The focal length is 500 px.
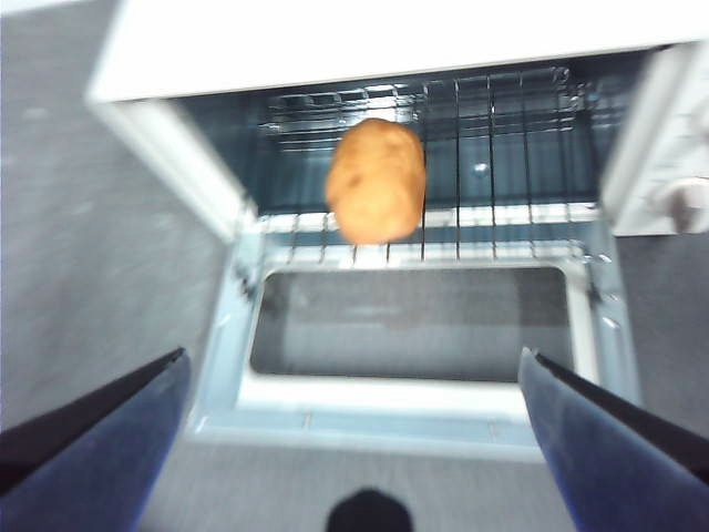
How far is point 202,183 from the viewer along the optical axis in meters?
0.33

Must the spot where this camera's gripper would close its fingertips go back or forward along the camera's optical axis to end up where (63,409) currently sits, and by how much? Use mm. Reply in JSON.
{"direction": "back", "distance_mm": 41}

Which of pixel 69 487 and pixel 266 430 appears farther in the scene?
pixel 266 430

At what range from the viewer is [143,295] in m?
0.44

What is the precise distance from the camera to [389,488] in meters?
0.34

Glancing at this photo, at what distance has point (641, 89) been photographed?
239 mm

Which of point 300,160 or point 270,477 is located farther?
point 300,160

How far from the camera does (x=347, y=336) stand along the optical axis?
390 millimetres

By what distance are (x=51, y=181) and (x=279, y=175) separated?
0.28 meters

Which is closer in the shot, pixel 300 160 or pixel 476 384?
pixel 476 384

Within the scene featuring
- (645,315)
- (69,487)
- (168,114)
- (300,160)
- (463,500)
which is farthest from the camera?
(300,160)

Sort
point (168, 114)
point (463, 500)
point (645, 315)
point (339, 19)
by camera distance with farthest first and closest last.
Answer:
1. point (645, 315)
2. point (463, 500)
3. point (168, 114)
4. point (339, 19)

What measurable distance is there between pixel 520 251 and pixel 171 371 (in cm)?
29.8

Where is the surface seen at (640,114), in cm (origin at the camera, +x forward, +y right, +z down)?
(24.9, 13.8, -7.4)

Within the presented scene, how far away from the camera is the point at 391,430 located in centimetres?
32.1

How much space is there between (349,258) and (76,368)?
0.818 ft

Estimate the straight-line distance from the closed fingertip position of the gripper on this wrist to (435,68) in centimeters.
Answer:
14.8

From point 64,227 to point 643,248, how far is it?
513 millimetres

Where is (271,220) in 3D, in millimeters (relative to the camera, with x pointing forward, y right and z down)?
(373, -68, -33)

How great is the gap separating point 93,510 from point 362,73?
7.80 inches

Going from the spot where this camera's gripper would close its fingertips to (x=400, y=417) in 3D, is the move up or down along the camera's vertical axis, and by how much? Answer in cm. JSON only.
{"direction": "down", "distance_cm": 7.3}

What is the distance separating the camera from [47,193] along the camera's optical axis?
51.3 cm

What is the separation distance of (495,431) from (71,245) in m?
0.41

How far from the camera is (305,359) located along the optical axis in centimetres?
38.8

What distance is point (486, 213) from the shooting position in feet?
1.15

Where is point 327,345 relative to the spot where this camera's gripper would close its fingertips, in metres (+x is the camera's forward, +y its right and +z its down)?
(0.256, -0.028, 0.037)

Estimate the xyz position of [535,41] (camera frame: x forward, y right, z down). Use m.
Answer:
(0.214, 0.073, -0.095)
